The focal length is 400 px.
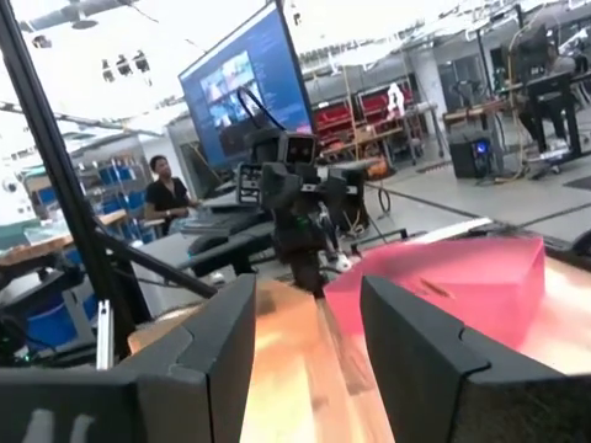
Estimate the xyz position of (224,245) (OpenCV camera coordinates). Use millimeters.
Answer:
(-191, 65, 1054)

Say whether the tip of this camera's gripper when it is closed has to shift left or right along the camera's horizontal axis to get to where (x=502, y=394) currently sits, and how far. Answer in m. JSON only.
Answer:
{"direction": "right", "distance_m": 0.022}

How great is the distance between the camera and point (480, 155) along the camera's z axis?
431.1cm

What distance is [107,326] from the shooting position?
0.67 m

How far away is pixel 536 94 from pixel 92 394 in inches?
183.41

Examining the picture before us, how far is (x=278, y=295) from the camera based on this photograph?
2.147 ft

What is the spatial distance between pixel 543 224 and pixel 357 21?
3238 mm

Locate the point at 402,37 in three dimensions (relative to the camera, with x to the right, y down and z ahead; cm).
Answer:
(126.2, -219.6, 480.1)

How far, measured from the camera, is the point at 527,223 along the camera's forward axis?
9.247ft

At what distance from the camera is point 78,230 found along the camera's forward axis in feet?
2.11

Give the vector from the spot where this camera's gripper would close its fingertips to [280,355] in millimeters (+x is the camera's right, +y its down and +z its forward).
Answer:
(-26, 165, 436)

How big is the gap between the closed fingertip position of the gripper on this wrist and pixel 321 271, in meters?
0.63

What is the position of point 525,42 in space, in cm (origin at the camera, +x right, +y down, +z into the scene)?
(225.1, -176.2, 401.2)

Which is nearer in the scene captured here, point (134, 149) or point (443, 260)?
point (443, 260)

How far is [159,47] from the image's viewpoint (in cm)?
411.3

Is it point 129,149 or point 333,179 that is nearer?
point 333,179

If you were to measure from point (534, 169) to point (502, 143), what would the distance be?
1.413 feet

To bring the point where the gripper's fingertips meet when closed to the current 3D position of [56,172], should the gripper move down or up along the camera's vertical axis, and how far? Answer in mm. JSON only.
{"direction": "up", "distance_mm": 97}

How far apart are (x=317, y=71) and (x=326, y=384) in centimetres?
476.0

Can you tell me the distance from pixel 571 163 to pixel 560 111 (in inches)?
20.34

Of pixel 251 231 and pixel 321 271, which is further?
pixel 251 231

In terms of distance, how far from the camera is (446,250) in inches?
25.16

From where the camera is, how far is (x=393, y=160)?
5089 mm

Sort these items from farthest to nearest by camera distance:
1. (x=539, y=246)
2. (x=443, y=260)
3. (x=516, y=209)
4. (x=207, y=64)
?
(x=516, y=209), (x=207, y=64), (x=443, y=260), (x=539, y=246)

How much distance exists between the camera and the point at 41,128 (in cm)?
58.7

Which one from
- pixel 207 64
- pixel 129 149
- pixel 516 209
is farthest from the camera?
pixel 129 149

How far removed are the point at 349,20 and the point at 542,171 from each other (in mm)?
2696
